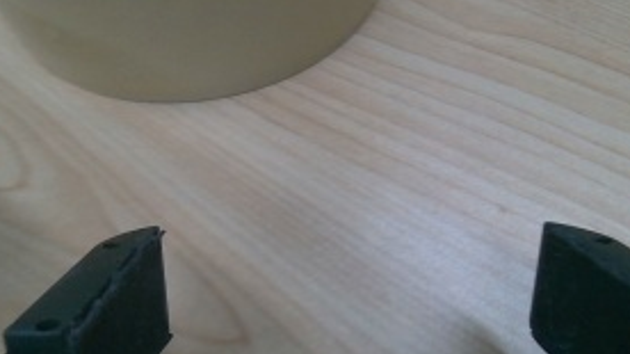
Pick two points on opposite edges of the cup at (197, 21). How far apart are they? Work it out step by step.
Physical span ≈ 10.1 cm
Endpoints: (7, 21), (361, 21)
Span in the image = 361 - 7 = 354 px
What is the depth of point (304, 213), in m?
0.128
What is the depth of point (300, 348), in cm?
11.1
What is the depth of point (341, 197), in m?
0.130
